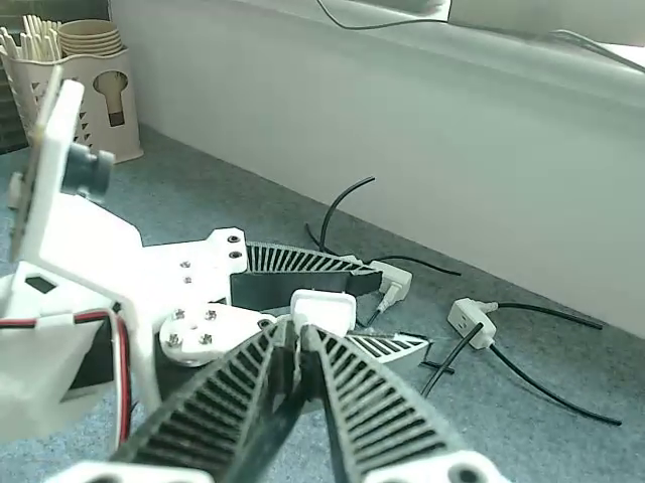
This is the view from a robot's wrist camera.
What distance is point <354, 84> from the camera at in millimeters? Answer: Measured from the camera, point <354, 84> is 557 millimetres away.
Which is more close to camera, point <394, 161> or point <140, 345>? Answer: In the comparison between point <394, 161> and point <140, 345>, the closer to the camera is point <140, 345>.
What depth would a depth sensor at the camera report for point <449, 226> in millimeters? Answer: The picture puts point <449, 226> at a depth of 585 millimetres.
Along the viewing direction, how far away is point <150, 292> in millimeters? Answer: The z-distance from the camera to point <150, 292> is 153 millimetres.
